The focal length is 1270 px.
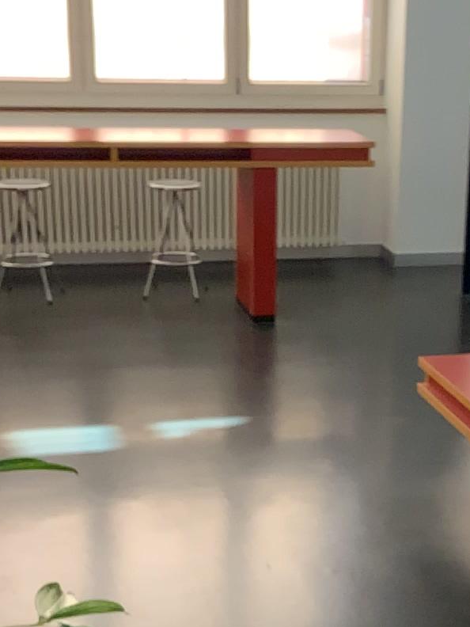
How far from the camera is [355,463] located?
4.36m

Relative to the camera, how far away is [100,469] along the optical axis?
4.28 meters

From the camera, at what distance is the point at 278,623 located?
3.26m

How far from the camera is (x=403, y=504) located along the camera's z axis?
4.02 m

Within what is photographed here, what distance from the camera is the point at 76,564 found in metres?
3.68

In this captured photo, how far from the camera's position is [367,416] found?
15.9ft
